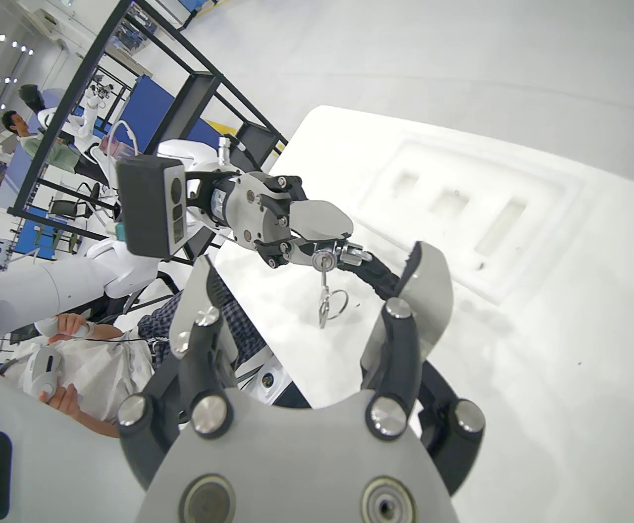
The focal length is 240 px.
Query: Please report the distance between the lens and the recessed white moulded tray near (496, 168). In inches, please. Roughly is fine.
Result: I'd say 14 in.
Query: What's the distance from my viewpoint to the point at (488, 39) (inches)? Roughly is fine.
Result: That's 43 in.
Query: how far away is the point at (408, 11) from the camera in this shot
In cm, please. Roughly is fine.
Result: The point at (408, 11) sits about 143 cm away.
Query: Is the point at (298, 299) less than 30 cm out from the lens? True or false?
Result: false
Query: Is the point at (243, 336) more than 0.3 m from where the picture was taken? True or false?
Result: true
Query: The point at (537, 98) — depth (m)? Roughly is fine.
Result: 0.89 m.
